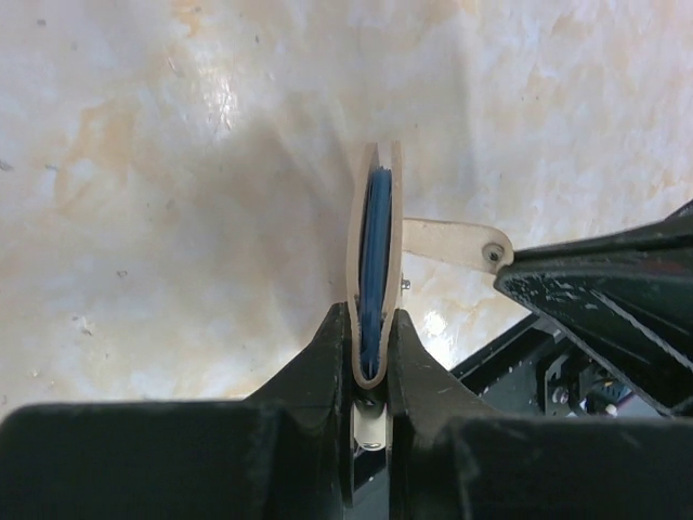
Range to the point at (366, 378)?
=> 11.2 centimeters
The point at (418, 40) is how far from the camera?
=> 20.1 centimeters
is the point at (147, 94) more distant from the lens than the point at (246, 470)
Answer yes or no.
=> yes
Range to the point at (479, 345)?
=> 29.1 centimeters
